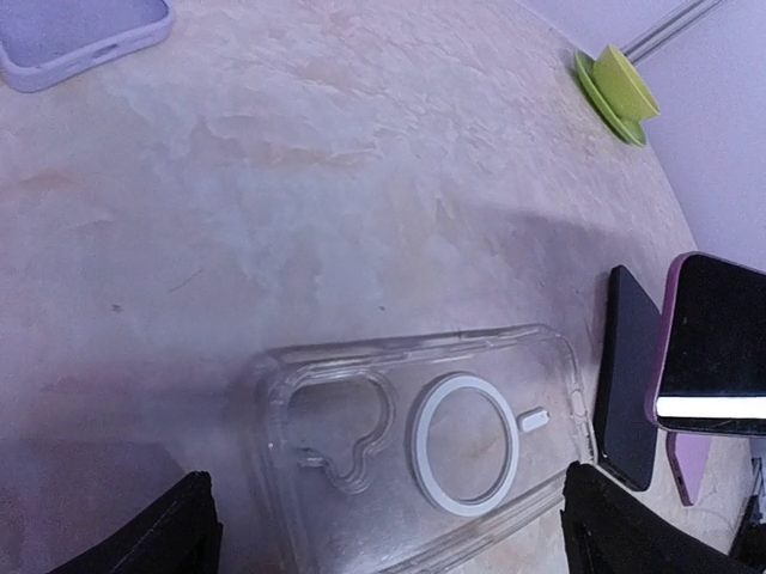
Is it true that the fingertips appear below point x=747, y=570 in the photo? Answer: no
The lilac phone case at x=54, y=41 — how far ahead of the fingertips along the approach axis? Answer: 0.076 metres
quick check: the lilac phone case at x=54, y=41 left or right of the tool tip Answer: left
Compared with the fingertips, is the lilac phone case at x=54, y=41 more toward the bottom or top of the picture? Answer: top
